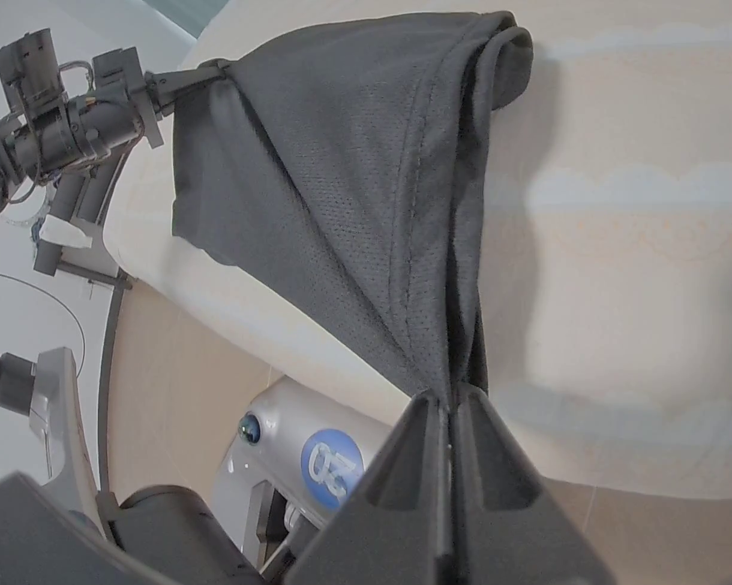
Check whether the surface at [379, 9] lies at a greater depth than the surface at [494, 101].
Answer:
yes
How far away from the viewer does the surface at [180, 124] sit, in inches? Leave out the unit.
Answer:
9.7
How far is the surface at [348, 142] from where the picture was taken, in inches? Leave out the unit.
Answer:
4.8
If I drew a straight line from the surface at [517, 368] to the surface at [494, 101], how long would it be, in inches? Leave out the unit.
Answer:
4.3
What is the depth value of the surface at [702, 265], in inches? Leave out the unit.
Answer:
2.4
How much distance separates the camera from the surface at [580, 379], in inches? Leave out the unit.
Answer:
3.3
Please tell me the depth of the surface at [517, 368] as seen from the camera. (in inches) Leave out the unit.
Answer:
3.9
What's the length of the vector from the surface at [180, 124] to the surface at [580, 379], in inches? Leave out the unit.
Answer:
13.4
